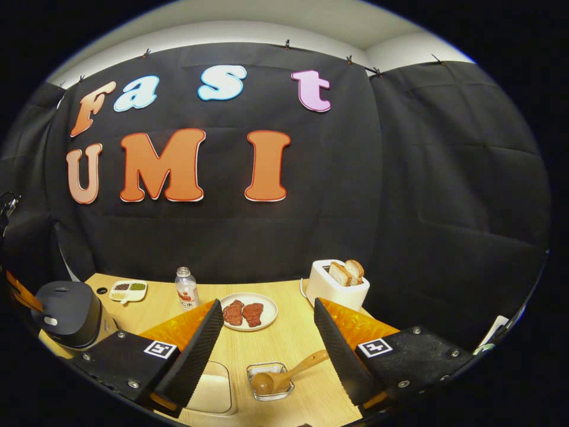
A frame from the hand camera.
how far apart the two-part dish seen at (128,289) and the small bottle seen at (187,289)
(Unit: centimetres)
About 34.9 cm.
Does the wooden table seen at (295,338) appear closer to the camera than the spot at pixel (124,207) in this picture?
Yes.
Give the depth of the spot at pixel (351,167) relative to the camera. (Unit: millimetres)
About 792 mm.
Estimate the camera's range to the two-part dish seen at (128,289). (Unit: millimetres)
About 488 mm.
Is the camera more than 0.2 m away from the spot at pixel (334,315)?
No.
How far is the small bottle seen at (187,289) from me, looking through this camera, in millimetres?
About 435 mm.
